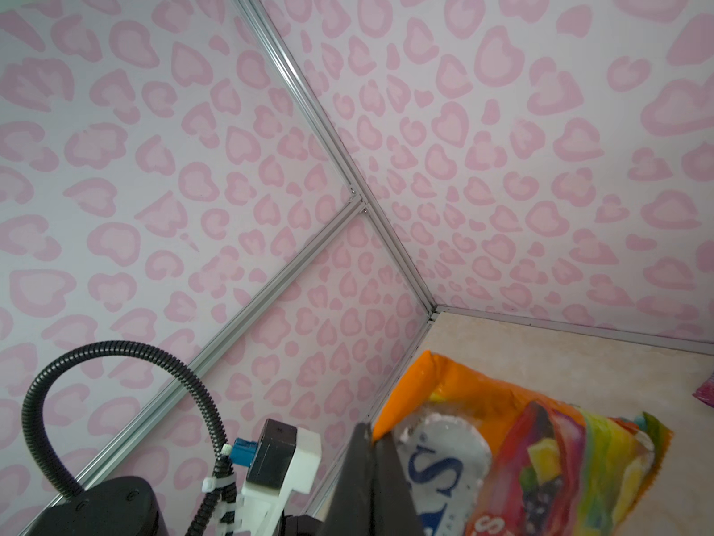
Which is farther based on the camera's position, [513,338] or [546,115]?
[513,338]

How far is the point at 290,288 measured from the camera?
0.711m

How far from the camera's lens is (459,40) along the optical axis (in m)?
0.443

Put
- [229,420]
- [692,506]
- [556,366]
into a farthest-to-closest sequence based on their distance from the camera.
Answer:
[229,420]
[556,366]
[692,506]

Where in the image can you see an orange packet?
(523, 440)

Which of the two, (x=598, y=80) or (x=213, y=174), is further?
(x=213, y=174)

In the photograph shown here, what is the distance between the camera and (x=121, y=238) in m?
0.534

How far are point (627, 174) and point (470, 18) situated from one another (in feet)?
0.994

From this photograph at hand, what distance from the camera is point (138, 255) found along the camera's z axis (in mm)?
548

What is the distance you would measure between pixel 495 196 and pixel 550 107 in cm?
17.0

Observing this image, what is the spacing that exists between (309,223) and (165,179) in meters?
0.294

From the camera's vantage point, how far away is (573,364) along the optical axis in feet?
1.838

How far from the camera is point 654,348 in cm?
50.1

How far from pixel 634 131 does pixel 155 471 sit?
0.922 meters

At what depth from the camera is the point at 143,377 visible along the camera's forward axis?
0.551 m

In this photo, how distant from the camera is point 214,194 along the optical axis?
61.4 centimetres

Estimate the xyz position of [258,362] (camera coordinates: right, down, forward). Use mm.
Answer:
(-218, 195, 672)

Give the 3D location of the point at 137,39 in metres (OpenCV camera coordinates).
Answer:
(-0.381, -0.371, 0.537)
